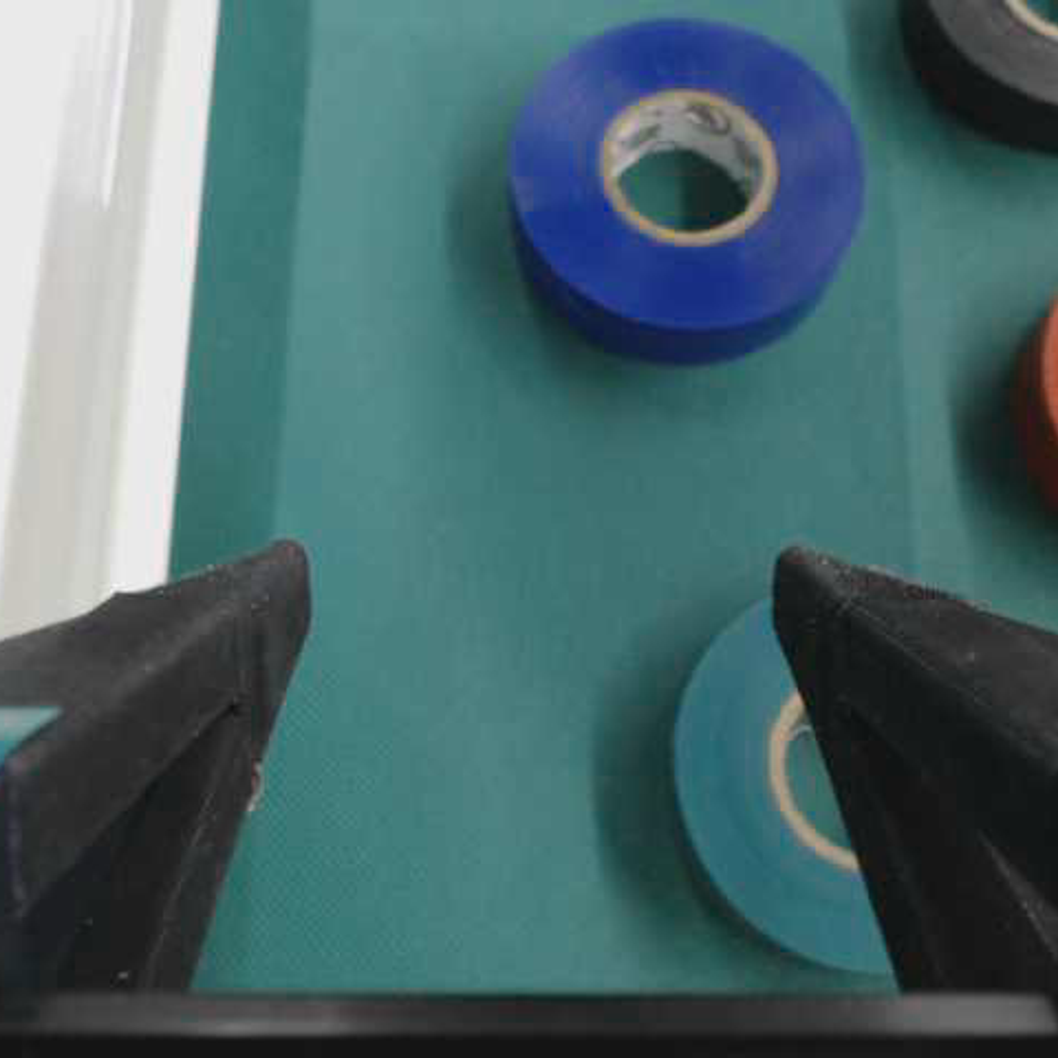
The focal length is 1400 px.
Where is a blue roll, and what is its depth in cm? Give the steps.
Location: (668, 296)
Edge pixels: (512, 191), (862, 191)
Size in the image = 862 - 512 = 350 px
Physical size ≈ 7.3 cm
Depth = focal length * physical size / size in the image = 1400 * 7.3 / 350 = 29.2 cm
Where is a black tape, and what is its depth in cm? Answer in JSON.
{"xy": [1034, 89], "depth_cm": 30.1}
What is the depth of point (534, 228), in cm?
28.6
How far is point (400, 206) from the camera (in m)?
0.307
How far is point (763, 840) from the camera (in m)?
0.247
